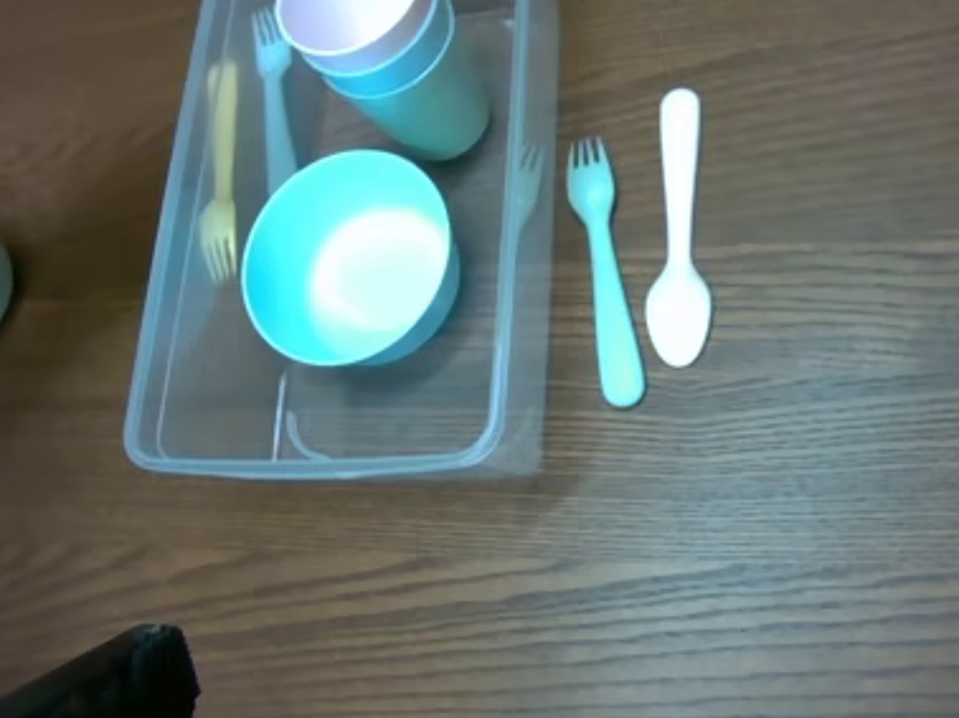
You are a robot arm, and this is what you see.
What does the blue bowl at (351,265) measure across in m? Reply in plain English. In reality, the blue bowl at (351,265) is 0.112 m wide.
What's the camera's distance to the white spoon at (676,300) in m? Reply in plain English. The depth of the white spoon at (676,300) is 0.425 m.
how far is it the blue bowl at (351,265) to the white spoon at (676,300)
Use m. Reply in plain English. distance from the blue bowl at (351,265) to the white spoon at (676,300) is roughly 0.185 m
